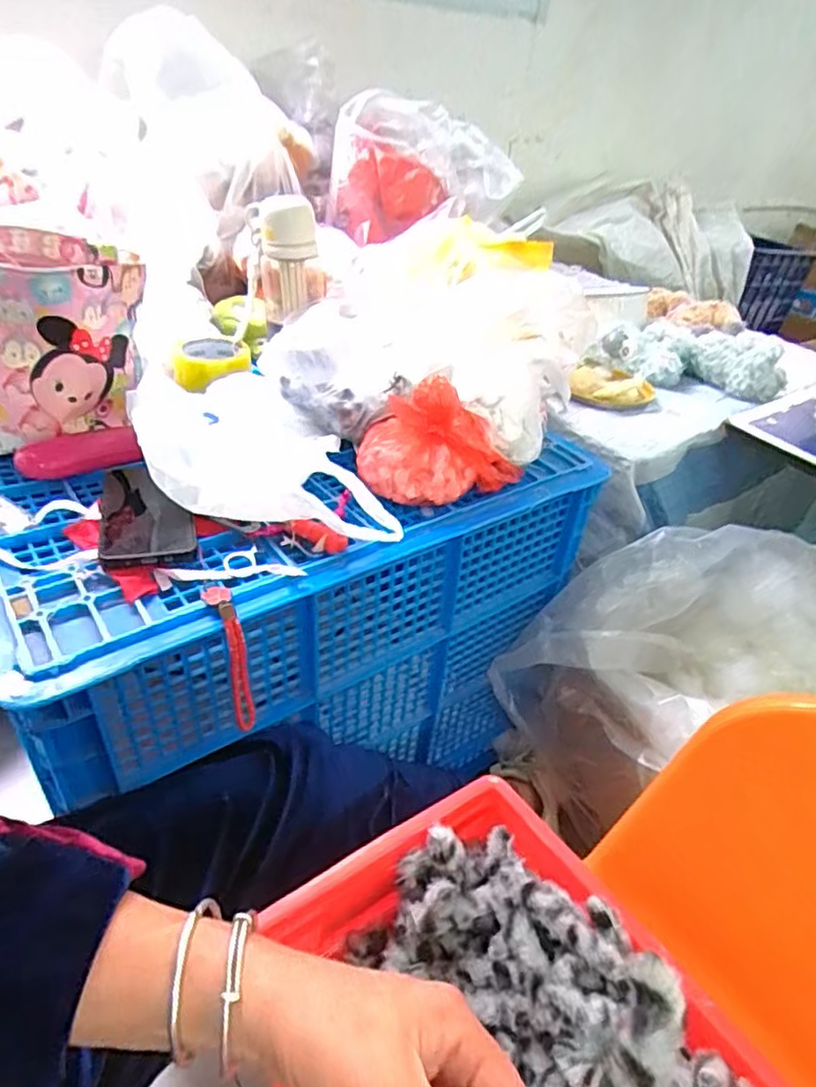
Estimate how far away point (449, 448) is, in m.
0.619
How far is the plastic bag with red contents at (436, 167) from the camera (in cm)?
118.7
